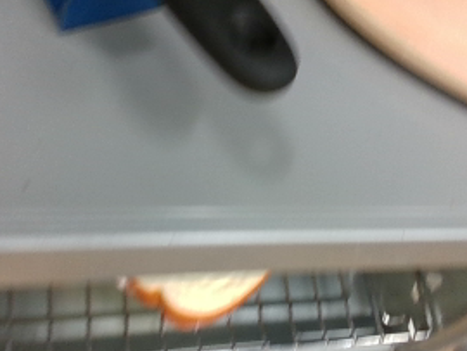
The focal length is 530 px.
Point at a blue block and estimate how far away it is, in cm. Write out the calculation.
Position in the image: (78, 6)
Edge pixels: (52, 7), (154, 7)
Apparent span = 154 - 52 = 102 px
Real span ≈ 3.7 cm
Distance from the camera = focal length × real span / apparent span = 530 × 3.7 / 102 = 19.2 cm
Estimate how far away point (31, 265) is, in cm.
16.9
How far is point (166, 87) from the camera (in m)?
0.198
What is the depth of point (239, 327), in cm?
33.8
